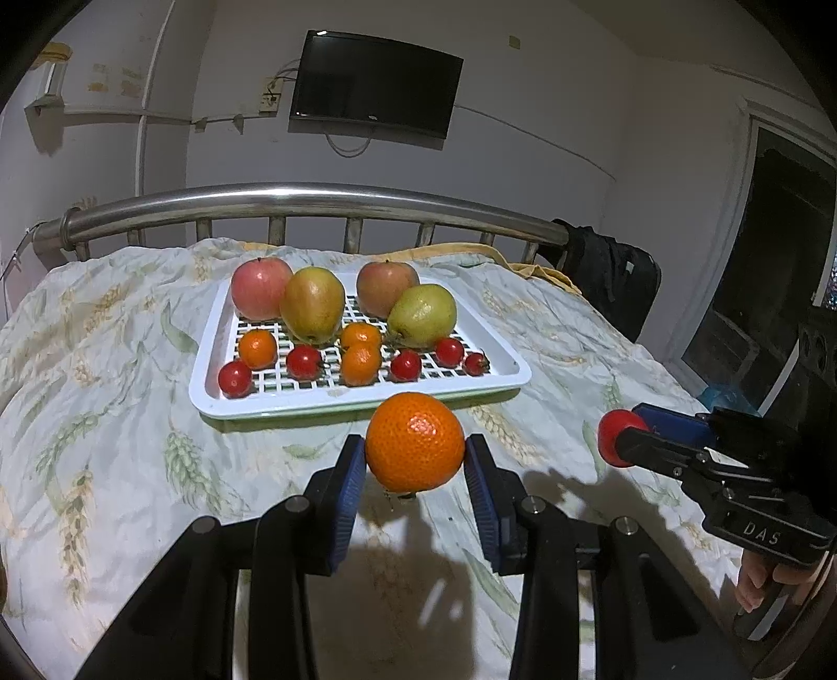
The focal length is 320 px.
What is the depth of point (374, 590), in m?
0.15
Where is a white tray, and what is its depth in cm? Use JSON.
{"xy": [225, 324], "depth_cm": 29.8}
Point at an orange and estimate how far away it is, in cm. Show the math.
Pixel: (414, 435)
Opposite edges: (365, 443), (464, 443)
Size in pixels = 464 - 365 = 99 px
Actual size ≈ 3.6 cm
Distance = focal length × actual size / size in pixels = 320 × 3.6 / 99 = 11.6 cm
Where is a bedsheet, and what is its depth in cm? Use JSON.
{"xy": [419, 610], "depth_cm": 14.4}
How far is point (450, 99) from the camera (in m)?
1.17
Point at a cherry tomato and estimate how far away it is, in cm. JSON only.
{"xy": [234, 376], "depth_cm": 22.7}
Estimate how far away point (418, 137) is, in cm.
133.3
